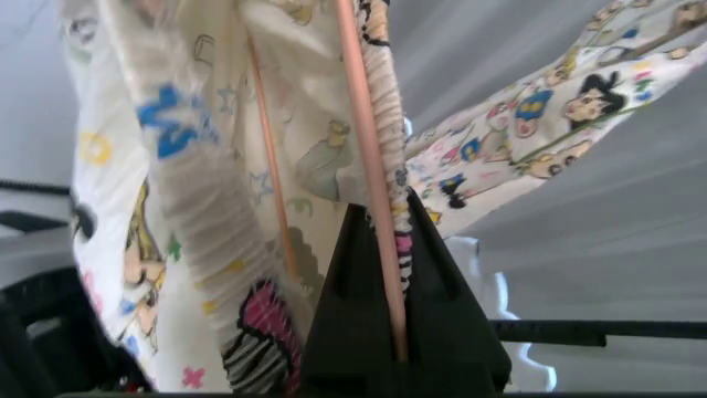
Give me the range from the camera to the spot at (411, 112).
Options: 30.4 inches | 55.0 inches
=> 55.0 inches
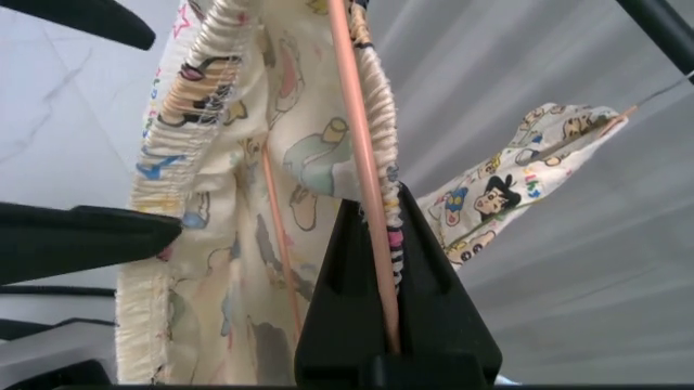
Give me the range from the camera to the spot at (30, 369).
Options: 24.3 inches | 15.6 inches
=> 24.3 inches
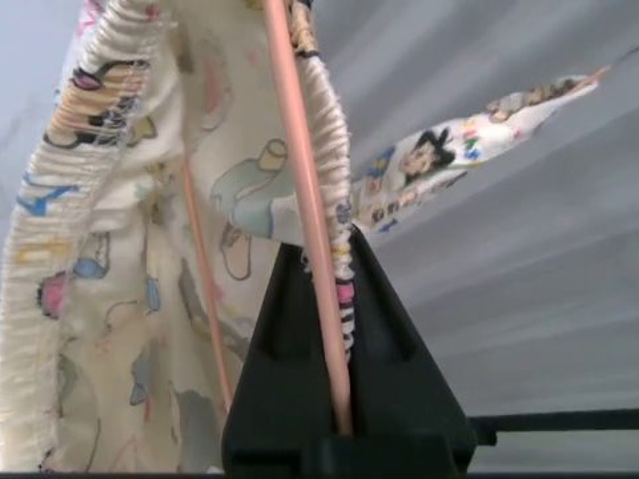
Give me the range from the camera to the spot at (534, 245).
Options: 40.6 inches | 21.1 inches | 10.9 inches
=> 40.6 inches
